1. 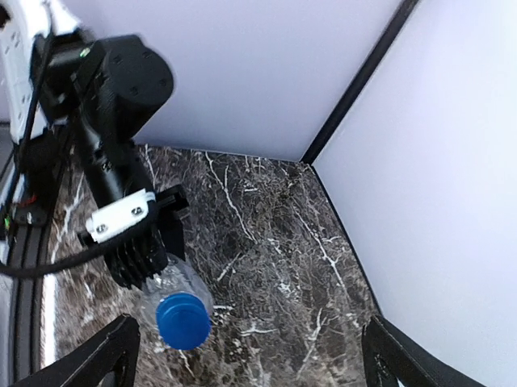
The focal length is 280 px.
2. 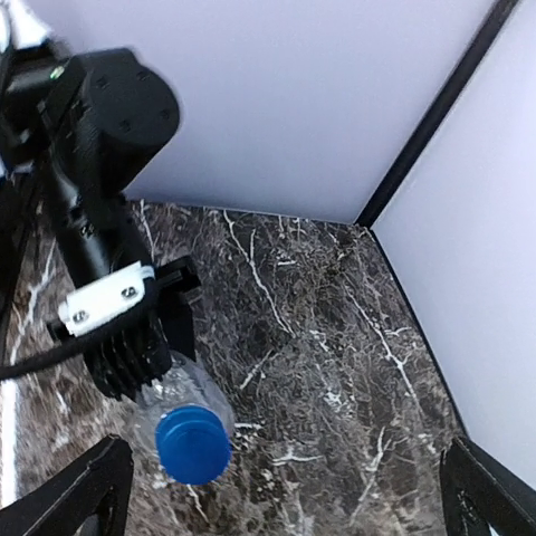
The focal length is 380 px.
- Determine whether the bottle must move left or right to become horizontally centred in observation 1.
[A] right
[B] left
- [A] right
